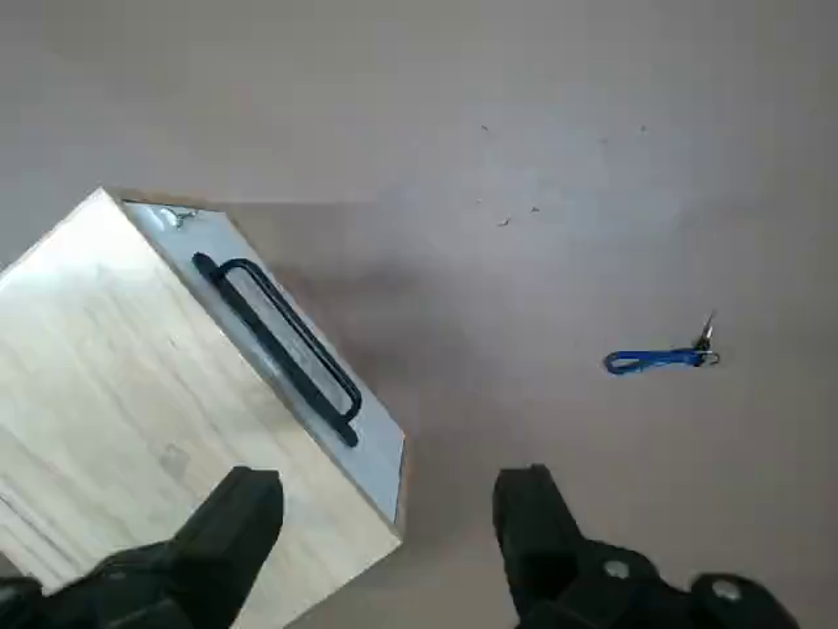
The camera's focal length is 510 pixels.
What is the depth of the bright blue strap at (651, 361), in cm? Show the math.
True size ≈ 11.2 cm
Endpoints: (604, 363), (702, 359)
Apparent size = √((702 − 604)² + (363 − 359)²) = 98 px
Distance = focal length × true size / apparent size = 510 × 11.2 / 98 = 58.3 cm
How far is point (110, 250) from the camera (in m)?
0.366
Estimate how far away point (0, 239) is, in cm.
57.6
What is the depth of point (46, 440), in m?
0.388
